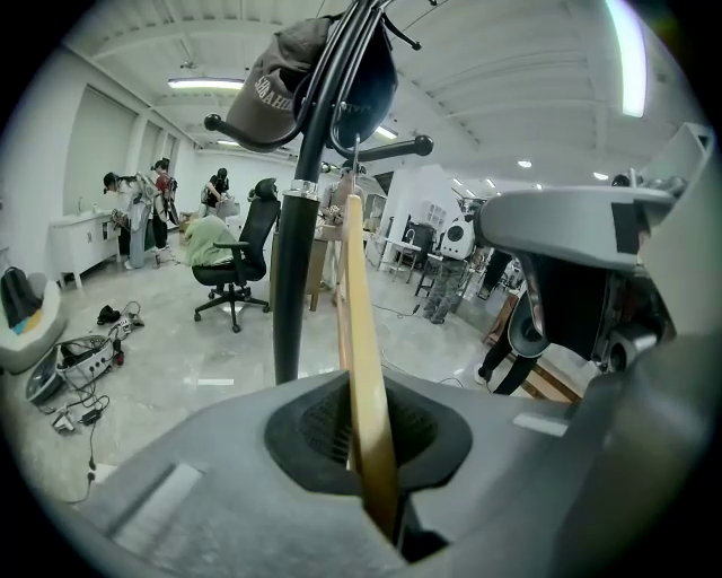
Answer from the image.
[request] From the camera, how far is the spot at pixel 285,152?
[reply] 4143 mm
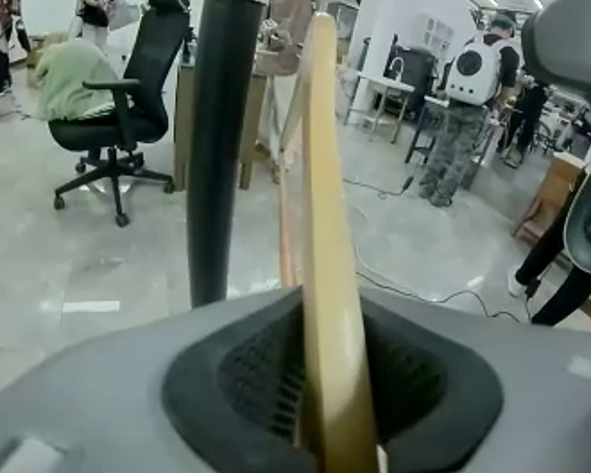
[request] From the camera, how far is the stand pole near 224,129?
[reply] 222 mm
